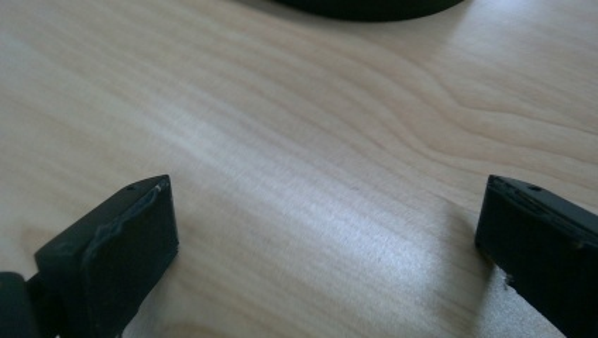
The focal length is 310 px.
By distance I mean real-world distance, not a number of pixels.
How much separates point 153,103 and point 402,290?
113 mm

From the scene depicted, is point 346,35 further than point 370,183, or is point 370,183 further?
point 346,35

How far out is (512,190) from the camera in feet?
0.241

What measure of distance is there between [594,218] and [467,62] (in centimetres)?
8.8

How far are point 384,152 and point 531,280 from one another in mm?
57

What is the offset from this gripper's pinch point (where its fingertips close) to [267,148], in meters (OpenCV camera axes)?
(-0.020, -0.014, 0.000)

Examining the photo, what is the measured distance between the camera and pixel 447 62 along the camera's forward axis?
5.10 inches

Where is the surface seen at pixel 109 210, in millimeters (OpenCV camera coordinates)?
(-41, 9, 67)

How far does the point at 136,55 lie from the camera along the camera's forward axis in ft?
0.436

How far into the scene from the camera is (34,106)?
122 millimetres

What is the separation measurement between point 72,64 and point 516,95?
186 mm

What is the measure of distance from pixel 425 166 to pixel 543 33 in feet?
0.305

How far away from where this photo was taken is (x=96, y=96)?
0.123 metres

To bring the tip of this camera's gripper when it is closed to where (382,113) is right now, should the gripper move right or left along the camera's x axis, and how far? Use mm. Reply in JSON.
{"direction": "right", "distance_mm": 24}

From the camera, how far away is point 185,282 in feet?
0.305

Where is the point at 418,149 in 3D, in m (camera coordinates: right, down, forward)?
(0.044, -0.007, 0.112)

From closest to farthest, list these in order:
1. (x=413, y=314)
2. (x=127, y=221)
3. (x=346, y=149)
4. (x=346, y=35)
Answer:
(x=127, y=221) → (x=413, y=314) → (x=346, y=149) → (x=346, y=35)

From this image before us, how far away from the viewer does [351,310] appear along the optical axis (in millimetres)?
89

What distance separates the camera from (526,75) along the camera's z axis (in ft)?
0.414

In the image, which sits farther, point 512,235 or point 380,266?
point 380,266

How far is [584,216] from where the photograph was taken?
0.063 meters

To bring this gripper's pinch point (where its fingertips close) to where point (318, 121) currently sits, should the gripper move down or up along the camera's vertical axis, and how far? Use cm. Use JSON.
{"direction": "up", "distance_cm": 2.4}

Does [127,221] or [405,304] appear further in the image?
[405,304]

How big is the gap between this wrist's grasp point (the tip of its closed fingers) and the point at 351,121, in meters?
0.027

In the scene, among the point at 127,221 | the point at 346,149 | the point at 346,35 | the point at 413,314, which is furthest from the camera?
the point at 346,35

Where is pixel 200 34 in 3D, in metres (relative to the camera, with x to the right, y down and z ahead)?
(-0.044, -0.061, 0.138)

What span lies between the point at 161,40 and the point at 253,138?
6.8cm
